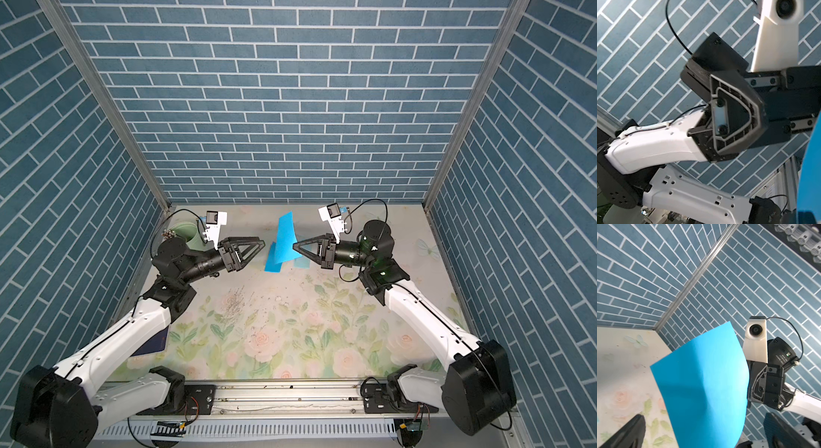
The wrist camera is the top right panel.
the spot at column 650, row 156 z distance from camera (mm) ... 441
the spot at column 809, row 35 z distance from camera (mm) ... 636
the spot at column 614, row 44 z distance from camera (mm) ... 745
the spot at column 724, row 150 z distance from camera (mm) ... 212
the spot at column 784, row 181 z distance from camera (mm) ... 740
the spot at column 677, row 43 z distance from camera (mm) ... 712
